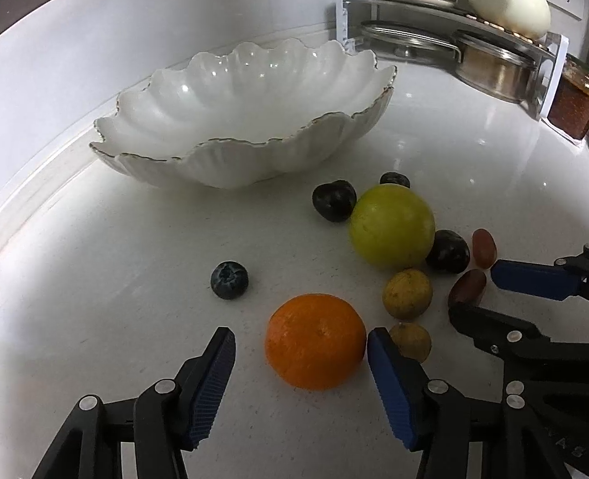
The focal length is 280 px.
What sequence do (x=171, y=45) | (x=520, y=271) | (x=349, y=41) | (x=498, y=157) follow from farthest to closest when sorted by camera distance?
(x=349, y=41)
(x=171, y=45)
(x=498, y=157)
(x=520, y=271)

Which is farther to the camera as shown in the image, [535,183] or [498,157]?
[498,157]

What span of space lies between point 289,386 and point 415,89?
405 millimetres

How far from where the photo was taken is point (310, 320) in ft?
0.366

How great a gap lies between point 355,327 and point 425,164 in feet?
0.583

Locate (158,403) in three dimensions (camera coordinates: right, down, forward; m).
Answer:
(-0.038, 0.045, 0.062)

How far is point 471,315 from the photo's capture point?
11.5 centimetres

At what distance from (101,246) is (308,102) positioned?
25.5 cm

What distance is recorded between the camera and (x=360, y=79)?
25.2 cm

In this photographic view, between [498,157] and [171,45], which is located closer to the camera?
[498,157]

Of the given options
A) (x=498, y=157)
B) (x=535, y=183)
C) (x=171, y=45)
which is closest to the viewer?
(x=535, y=183)

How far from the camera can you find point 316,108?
27.7 cm

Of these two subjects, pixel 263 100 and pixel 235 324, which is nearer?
pixel 235 324

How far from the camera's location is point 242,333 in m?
0.145

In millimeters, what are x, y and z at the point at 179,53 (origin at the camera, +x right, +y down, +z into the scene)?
(-169, -276, 320)

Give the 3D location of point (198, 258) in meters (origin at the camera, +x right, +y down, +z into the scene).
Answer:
(-0.065, 0.012, 0.180)

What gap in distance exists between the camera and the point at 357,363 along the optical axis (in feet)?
0.361

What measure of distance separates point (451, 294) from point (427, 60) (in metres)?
0.550

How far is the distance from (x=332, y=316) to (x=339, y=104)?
0.233 metres

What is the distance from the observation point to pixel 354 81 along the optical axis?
25.9 centimetres

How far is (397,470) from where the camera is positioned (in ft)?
0.301

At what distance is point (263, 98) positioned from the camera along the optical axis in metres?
0.309

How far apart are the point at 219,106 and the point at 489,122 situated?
348mm
